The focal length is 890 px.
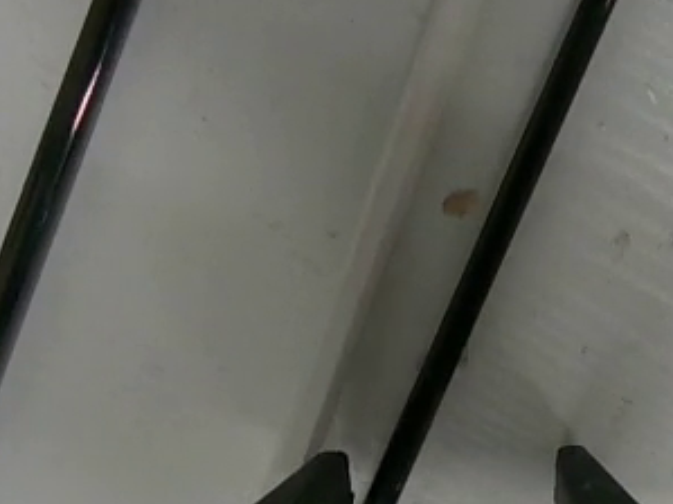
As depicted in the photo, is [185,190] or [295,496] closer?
[295,496]

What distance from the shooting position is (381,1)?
127 millimetres

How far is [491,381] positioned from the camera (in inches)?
5.61

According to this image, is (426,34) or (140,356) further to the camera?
(140,356)

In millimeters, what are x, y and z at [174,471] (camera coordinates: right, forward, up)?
(-30, 168, -41)

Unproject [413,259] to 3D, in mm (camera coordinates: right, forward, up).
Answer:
(12, 139, -1)

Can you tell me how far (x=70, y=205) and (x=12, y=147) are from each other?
0.48 inches

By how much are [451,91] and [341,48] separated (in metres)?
0.017

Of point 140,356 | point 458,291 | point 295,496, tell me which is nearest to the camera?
point 295,496

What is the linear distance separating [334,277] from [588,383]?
0.044m

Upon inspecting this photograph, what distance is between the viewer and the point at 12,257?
0.521 feet

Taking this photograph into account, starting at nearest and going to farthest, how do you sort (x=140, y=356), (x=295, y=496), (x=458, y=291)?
(x=295, y=496) < (x=458, y=291) < (x=140, y=356)

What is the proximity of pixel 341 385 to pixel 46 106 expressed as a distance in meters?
0.063

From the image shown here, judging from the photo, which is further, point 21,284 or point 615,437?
point 21,284

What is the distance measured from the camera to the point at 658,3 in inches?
4.57

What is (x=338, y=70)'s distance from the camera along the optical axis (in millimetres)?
132

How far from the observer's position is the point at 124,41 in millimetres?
141

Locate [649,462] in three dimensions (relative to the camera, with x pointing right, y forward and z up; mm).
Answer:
(52, 139, -35)

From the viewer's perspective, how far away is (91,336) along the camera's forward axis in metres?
0.161

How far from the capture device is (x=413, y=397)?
148 millimetres

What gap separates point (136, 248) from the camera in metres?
0.152

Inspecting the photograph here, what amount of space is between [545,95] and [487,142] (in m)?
0.011
